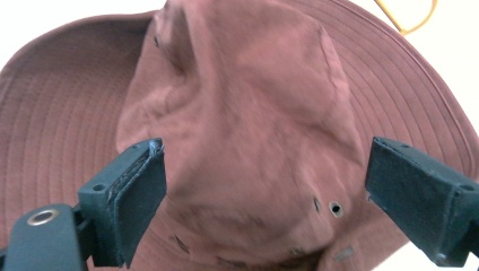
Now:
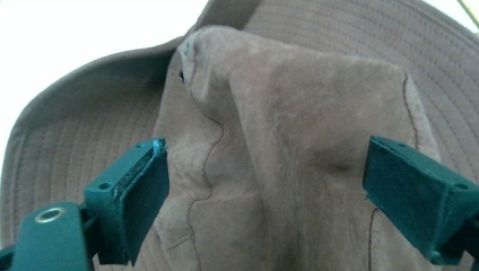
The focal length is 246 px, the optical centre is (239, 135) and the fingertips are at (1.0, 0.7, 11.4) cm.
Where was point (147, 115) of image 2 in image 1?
[124, 84]
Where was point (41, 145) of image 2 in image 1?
[25, 90]
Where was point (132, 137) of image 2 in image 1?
[109, 100]
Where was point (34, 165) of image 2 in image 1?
[16, 107]
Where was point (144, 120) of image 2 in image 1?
[121, 87]
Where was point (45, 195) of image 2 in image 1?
[22, 136]
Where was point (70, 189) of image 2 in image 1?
[46, 135]
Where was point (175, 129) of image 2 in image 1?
[148, 86]
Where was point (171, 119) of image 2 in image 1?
[145, 77]
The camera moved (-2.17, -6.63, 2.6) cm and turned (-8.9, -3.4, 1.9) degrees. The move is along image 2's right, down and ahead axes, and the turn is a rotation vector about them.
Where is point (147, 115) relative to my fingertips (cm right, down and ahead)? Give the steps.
Match in image 1: (124, 84)
Lens distortion: small
With the camera's turn undone = (124, 84) rotated by (8.9, 3.4, -1.9) degrees = (134, 48)
Parallax in y = 48 - 115 = -67 px
Pixels from centre = 48 - 135 = -87 px
Depth = (focal length * move down - pixels from centre * move ahead) / parallax = (246 * (-6.63) - (-87) * 2.6) / (-67) = (-1630.98 - (-226.2)) / (-67) = -1404.78 / (-67) = 21.0 cm
Right of the camera = (x - centre x) * depth / focal length = (147 - 239) * 21.0 / 246 = -7.9 cm
Down from the camera = (y - centre y) * depth / focal length = (115 - 135) * 21.0 / 246 = -1.7 cm
From the fingertips = (right, down, depth) - fingertips = (-7.9, -1.7, 21.0) - (1.0, 0.7, 11.4) = (-8.9, -2.4, 9.6) cm
Between the fingers? no
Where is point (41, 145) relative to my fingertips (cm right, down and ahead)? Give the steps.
Match in image 1: (25, 90)
Lens distortion: small
With the camera's turn undone = (25, 90) rotated by (8.9, 3.4, -1.9) degrees = (40, 59)
Parallax in y = 59 - 145 = -86 px
Pixels from centre = 59 - 135 = -76 px
Depth = (focal length * move down - pixels from centre * move ahead) / parallax = (246 * (-6.63) - (-76) * 2.6) / (-86) = (-1630.98 - (-197.6)) / (-86) = -1433.38 / (-86) = 16.7 cm
Right of the camera: about -13.7 cm
Down from the camera: about 0.6 cm
From the fingertips = (right, down, depth) - fingertips = (-13.7, 0.6, 16.7) - (1.0, 0.7, 11.4) = (-14.7, -0.1, 5.3) cm
Between the fingers? no
